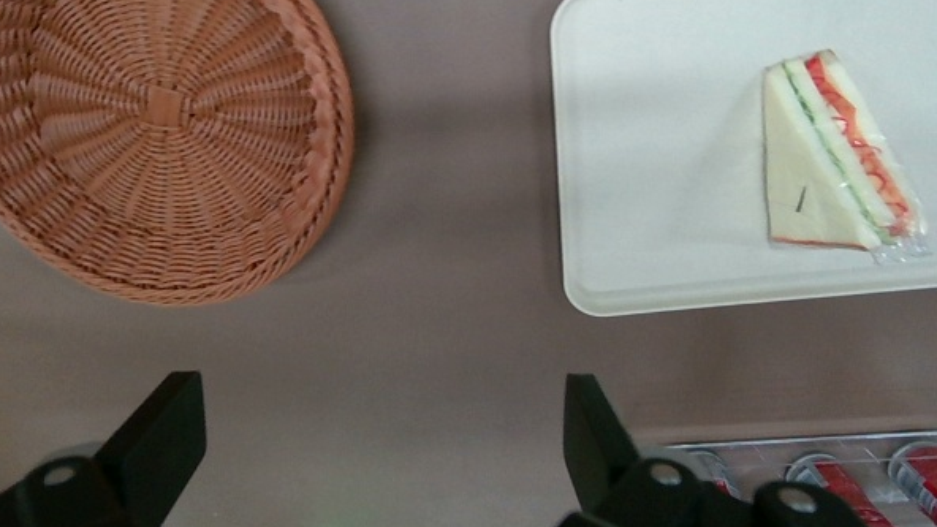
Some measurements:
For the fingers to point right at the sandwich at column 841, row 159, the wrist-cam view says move up.
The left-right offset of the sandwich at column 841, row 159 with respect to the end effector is 28.4 centimeters to the right.
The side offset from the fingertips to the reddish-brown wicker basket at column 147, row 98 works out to 20.3 centimeters to the left.
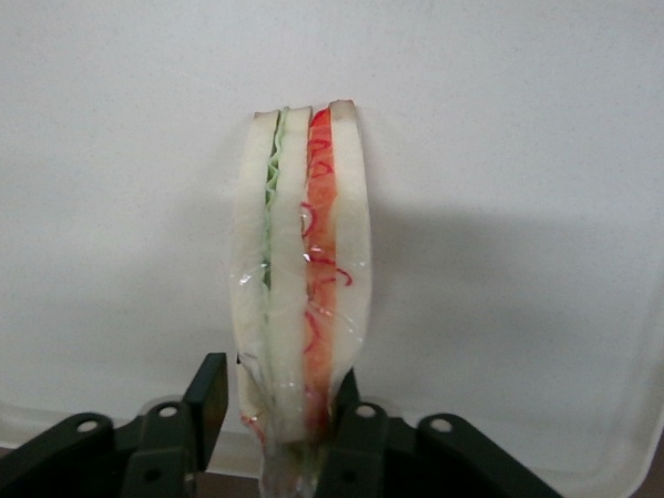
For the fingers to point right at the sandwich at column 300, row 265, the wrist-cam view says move up.
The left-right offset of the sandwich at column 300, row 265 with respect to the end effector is 0.8 centimeters to the right.
